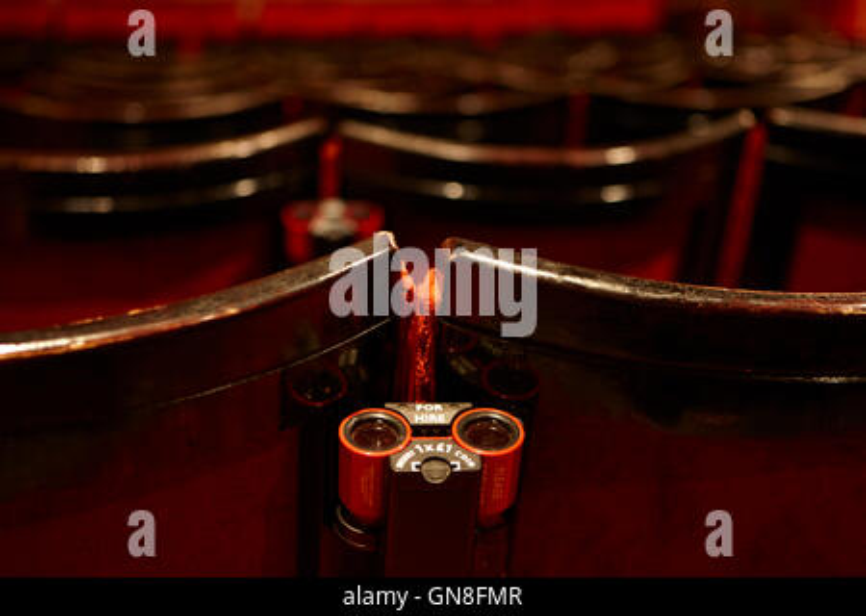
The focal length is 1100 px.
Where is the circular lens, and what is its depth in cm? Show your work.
Pixel: (376, 432)
Opposite edges: (347, 432), (405, 432)
Span in pixels = 405 − 347 = 58 px
Real span ≈ 3.5 cm
Depth = focal length × real span / span in pixels = 1100 × 3.5 / 58 = 66.4 cm
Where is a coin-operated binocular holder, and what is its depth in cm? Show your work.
Pixel: (426, 489)
Opposite edges: (324, 559), (524, 434)
Span in pixels = √((524 − 324)² + (559 − 434)²) = 236 px
Real span ≈ 14.1 cm
Depth = focal length × real span / span in pixels = 1100 × 14.1 / 236 = 65.7 cm
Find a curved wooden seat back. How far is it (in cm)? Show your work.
Pixel: (559, 193)
Opposite edges: (347, 181), (728, 205)
Span in pixels = √((728 − 347)² + (205 − 181)²) = 382 px
Real span ≈ 39.3 cm
Depth = focal length × real span / span in pixels = 1100 × 39.3 / 382 = 113.2 cm
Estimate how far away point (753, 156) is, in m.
1.299
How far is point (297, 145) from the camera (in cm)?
113.8
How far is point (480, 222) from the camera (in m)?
1.121
